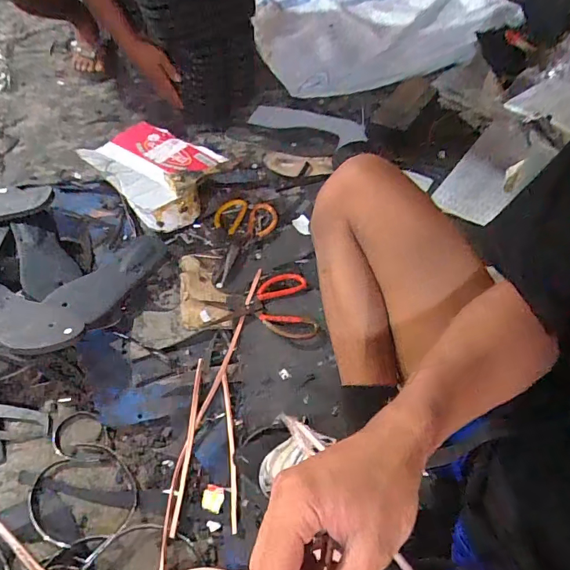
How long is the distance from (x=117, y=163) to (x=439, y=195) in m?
0.636

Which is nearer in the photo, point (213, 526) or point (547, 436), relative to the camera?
point (547, 436)

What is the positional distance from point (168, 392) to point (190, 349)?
0.263 feet

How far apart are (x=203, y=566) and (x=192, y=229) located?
57.3 cm

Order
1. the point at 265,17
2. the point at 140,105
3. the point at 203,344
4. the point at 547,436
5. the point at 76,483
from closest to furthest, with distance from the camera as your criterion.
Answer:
the point at 547,436
the point at 76,483
the point at 203,344
the point at 140,105
the point at 265,17

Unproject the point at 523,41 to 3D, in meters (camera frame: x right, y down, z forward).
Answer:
(0.589, -0.601, 1.152)

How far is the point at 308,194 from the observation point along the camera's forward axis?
91.8 centimetres

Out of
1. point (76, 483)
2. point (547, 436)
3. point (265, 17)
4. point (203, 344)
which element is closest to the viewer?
point (547, 436)

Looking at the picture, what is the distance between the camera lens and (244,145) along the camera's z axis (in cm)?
97.9

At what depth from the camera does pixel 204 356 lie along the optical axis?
2.190 ft

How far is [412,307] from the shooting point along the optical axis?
1.620 ft

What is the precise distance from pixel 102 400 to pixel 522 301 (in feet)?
1.813

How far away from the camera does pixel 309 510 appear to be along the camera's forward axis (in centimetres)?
23.1

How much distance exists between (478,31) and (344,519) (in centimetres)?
138.4

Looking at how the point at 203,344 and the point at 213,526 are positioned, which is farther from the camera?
the point at 203,344

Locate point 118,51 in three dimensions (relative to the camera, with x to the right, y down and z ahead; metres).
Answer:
(-0.451, -0.625, 1.174)

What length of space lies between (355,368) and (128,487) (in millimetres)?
346

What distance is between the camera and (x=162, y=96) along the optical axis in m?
1.095

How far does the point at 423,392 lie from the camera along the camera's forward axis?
0.304 m

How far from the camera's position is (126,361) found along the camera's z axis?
654 mm

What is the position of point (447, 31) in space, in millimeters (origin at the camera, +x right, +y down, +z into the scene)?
(450, -704, 1282)

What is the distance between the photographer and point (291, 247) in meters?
0.832

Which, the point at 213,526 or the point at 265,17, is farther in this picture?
the point at 265,17
